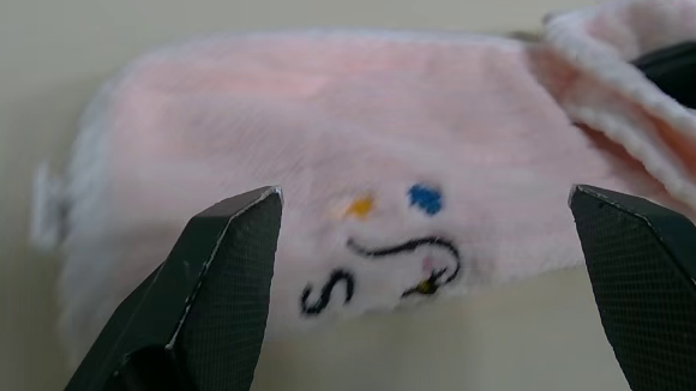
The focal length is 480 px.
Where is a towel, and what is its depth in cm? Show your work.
Location: (425, 154)
Edges: (32, 238), (655, 88)
Apparent span = √((655 − 32)² + (238 − 88)²) = 641 px
True span ≈ 20.2 cm
Depth = focal length × true span / apparent span = 480 × 20.2 / 641 = 15.1 cm
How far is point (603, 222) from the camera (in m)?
0.089
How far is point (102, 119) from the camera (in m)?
0.130
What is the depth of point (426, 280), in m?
0.127
